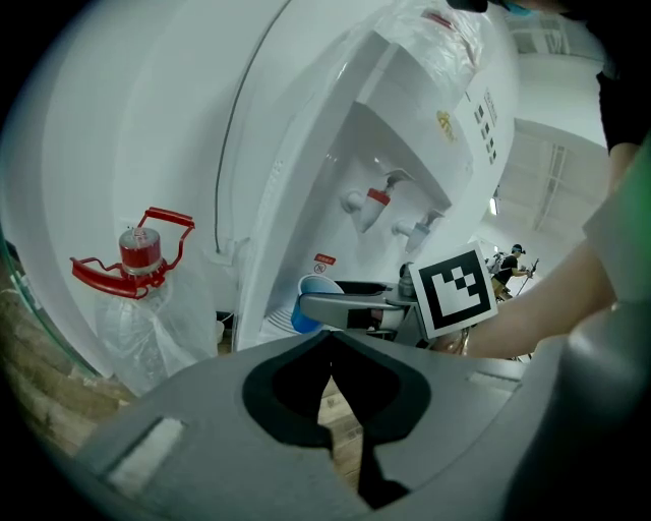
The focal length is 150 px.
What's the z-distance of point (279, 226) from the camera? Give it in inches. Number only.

5.7

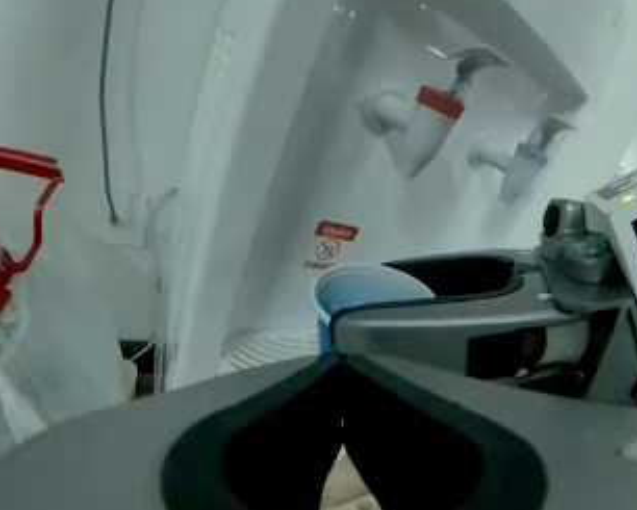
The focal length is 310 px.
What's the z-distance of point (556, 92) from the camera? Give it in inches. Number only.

7.6

